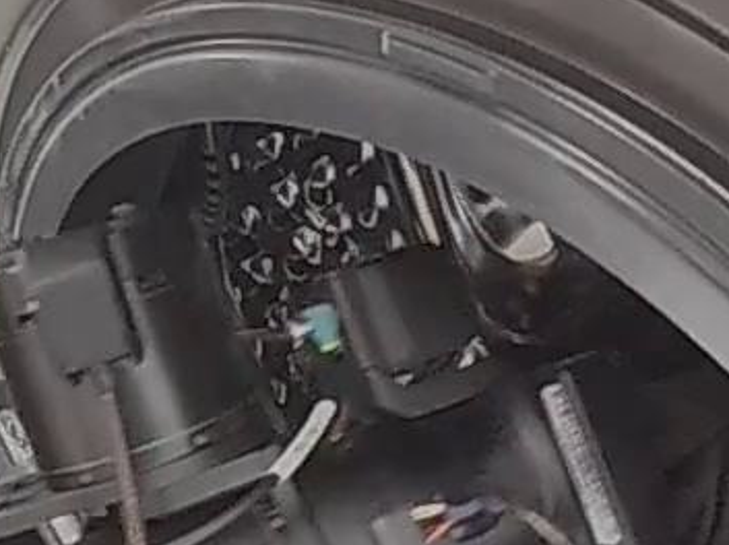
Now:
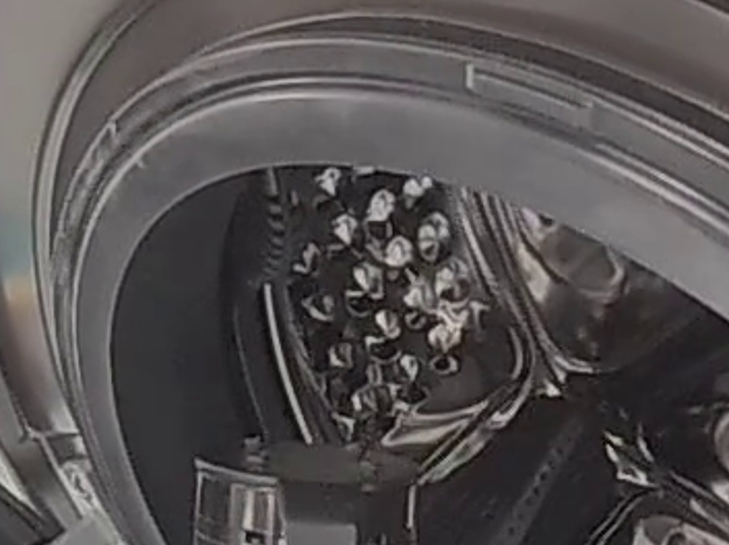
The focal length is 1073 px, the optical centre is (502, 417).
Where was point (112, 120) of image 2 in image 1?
[55, 74]
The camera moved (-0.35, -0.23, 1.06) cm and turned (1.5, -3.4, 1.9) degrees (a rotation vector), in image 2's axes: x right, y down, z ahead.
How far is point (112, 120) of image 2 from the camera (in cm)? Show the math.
In image 1: (55, 74)
Lens distortion: too large to triangulate
Estimated depth ≈ 21.8 cm
